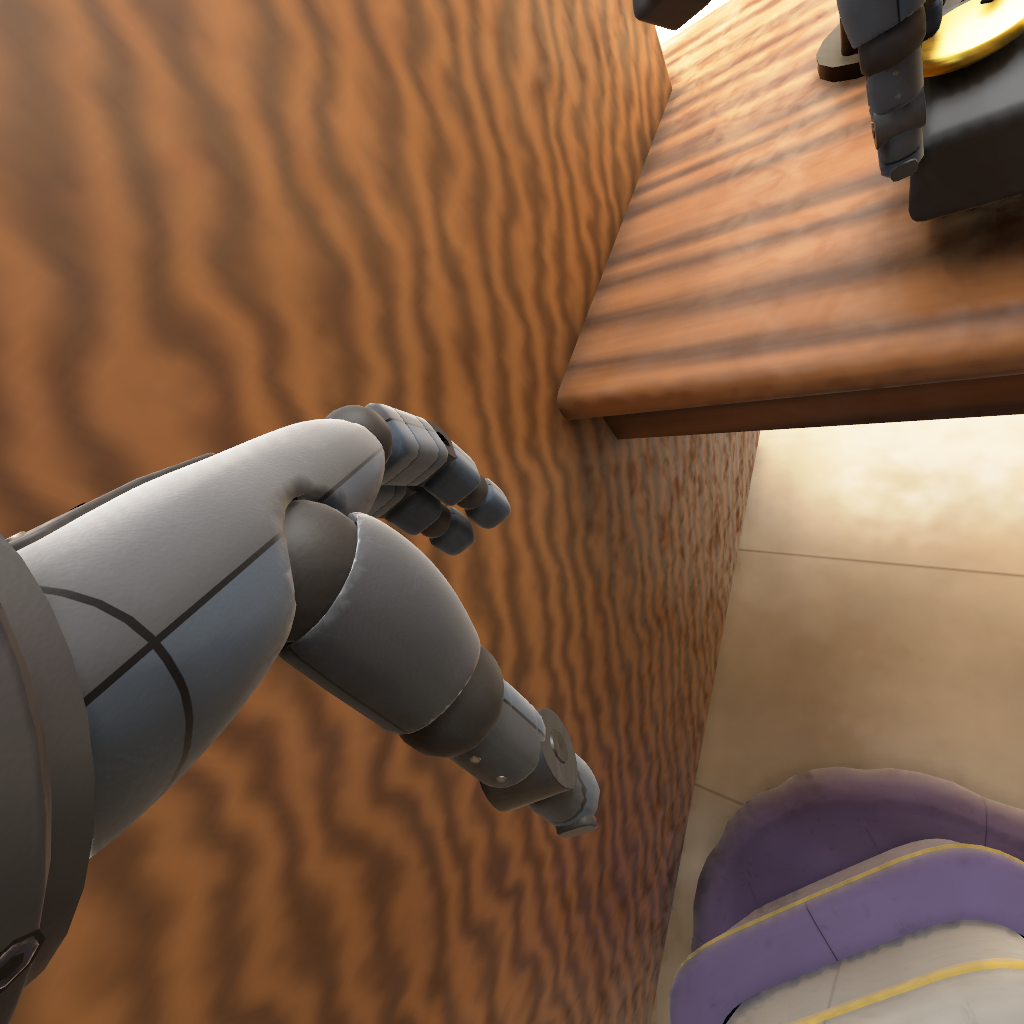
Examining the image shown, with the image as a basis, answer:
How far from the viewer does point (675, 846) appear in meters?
0.74

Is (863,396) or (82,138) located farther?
(863,396)

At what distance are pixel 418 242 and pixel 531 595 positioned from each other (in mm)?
288

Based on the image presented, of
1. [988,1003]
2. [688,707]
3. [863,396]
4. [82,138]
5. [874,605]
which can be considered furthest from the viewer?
[874,605]

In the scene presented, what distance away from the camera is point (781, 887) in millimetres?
599

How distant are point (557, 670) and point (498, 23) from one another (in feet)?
1.78

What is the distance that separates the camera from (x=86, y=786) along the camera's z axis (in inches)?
1.53

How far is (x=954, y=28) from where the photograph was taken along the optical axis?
0.781 feet

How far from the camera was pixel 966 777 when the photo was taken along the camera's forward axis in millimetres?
684

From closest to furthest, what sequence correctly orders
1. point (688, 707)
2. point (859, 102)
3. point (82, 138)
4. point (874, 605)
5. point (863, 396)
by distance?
point (82, 138) < point (863, 396) < point (859, 102) < point (688, 707) < point (874, 605)

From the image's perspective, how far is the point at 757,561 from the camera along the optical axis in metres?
1.00

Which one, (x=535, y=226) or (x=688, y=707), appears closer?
(x=535, y=226)

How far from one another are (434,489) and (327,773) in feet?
0.69

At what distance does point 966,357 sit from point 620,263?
1.019 ft

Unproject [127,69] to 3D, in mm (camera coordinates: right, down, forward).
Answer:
(-157, -181, 184)

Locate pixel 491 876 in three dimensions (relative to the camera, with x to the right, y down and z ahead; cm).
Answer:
(-1.8, 31.1, 38.4)

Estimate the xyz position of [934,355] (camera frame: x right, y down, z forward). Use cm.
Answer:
(24.1, -8.9, 25.7)

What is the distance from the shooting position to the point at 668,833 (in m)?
0.71

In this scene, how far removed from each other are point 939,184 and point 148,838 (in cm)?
51.3

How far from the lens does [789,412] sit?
390 millimetres

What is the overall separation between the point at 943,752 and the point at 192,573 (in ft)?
3.42

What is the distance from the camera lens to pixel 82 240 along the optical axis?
0.18 meters
